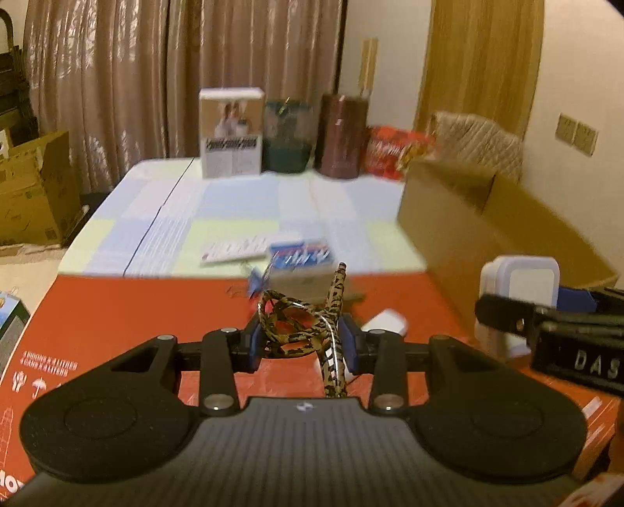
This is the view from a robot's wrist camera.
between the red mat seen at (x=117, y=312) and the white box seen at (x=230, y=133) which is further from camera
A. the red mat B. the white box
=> B
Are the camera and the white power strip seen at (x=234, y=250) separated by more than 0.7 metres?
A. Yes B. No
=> B
